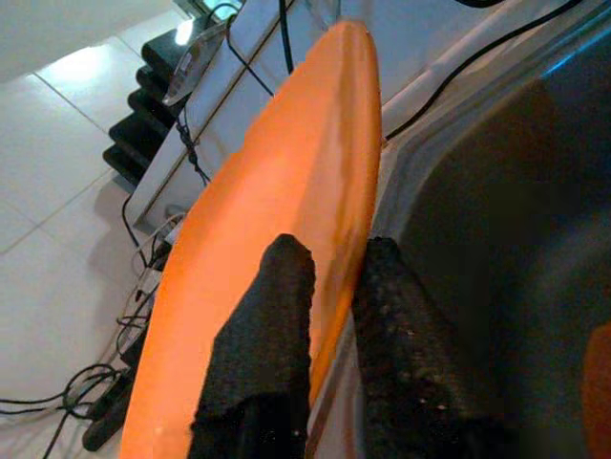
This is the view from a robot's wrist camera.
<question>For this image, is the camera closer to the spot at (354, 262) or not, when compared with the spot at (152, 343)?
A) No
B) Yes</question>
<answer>B</answer>
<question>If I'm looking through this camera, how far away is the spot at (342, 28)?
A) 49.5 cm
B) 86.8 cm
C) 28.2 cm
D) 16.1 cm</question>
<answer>D</answer>
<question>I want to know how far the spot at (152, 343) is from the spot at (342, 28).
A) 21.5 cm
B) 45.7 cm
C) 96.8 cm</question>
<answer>A</answer>
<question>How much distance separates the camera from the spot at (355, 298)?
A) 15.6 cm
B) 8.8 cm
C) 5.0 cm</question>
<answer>B</answer>
